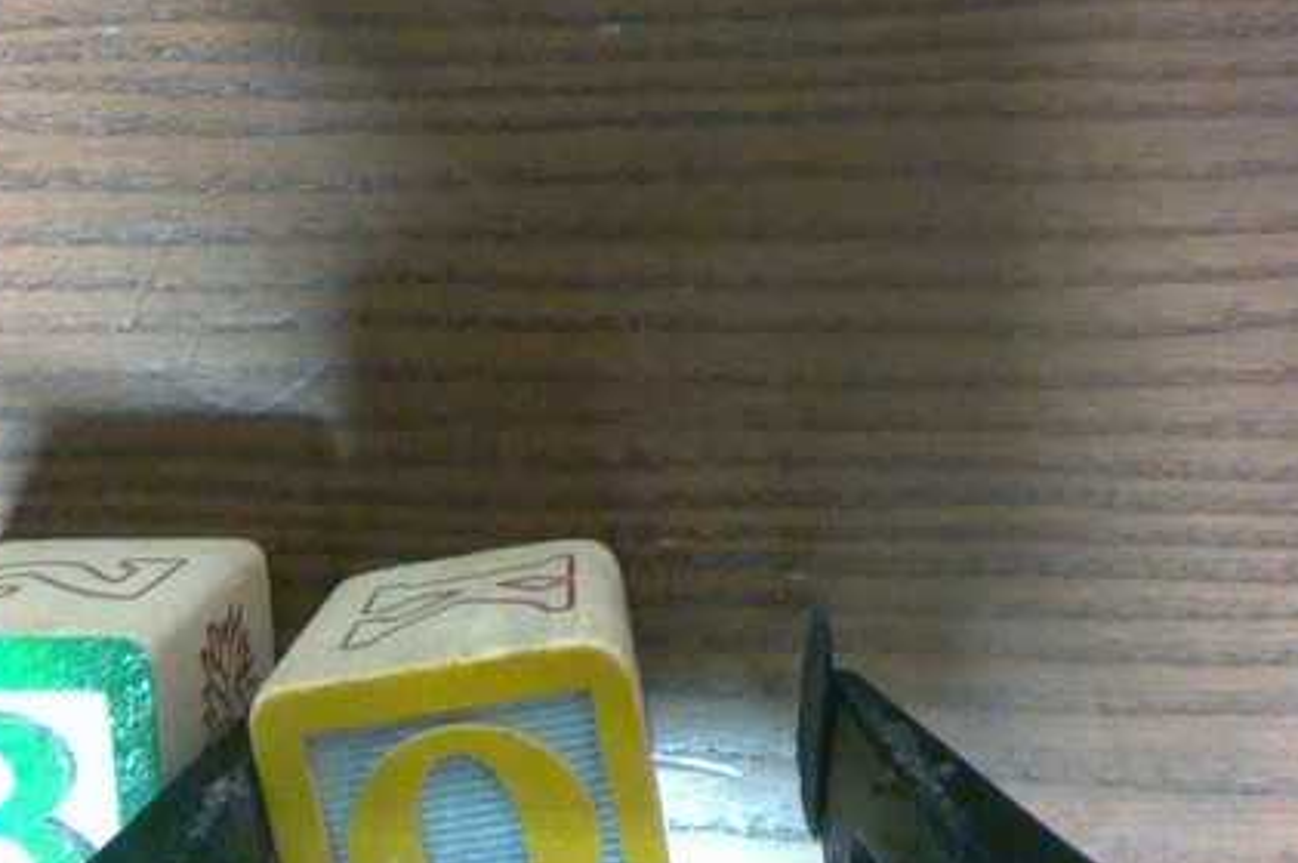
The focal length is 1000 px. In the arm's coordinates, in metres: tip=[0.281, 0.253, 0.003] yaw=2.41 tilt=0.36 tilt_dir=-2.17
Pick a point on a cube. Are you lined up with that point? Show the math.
Cube: pixel (445, 713)
Where the gripper would land: (534, 782)
Error right in the picture ≈ -0.006 m
Error up in the picture ≈ 0.015 m
Picture right, in the arm's axes = (cos(yaw), sin(yaw)) = (cos(2.41), sin(2.41)) = (-0.744, 0.668)
Picture up, in the arm's axes = (-sin(yaw), cos(yaw)) = (-0.668, -0.744)
Move = error right × picture right + error up × picture up = -0.006 × (-0.744, 0.668) + 0.015 × (-0.668, -0.744) = (-0.006, -0.015) m
Goal = tip + move = (0.281, 0.253) + (-0.006, -0.015) = (0.275, 0.238) m
Length of the move = √((-0.006)² + (-0.015)²) = 0.016 m
Lined up (within 0.02 m)? 0.016 < 0.02, so yes
